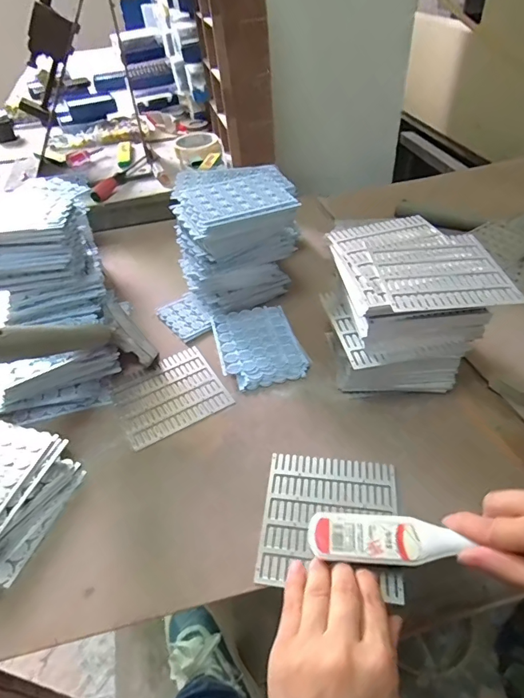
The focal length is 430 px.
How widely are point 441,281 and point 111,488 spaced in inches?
13.72

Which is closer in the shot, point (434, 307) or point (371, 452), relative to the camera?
point (434, 307)

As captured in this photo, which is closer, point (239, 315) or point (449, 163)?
point (239, 315)

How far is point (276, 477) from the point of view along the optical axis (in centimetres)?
38.4

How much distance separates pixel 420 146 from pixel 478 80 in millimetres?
404

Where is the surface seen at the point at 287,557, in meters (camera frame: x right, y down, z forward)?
(0.020, 0.163, 0.335)

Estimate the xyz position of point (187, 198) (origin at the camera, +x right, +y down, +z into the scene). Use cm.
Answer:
(-8.0, -16.2, 45.9)

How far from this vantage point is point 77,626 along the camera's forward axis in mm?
308

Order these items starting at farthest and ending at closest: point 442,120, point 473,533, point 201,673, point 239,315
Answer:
point 442,120 → point 201,673 → point 239,315 → point 473,533

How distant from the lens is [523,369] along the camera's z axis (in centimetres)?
45.3

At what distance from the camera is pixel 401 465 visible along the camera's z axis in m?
0.386

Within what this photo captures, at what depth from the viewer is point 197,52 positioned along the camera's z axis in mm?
803

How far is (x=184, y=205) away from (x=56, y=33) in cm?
47.5

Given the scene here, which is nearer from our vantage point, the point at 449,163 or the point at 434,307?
the point at 434,307

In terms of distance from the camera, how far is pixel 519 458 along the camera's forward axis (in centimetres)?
38.8

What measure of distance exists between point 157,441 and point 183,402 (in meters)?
0.054

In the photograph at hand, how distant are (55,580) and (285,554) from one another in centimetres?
18.1

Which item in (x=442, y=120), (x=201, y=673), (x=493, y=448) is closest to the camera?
(x=493, y=448)

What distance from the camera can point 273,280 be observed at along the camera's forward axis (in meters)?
0.553

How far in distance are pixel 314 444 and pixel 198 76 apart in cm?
76.6

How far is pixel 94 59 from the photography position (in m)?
1.329

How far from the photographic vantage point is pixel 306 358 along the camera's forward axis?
1.565ft

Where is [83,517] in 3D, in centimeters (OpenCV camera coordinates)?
(-15.4, 14.6, 37.0)
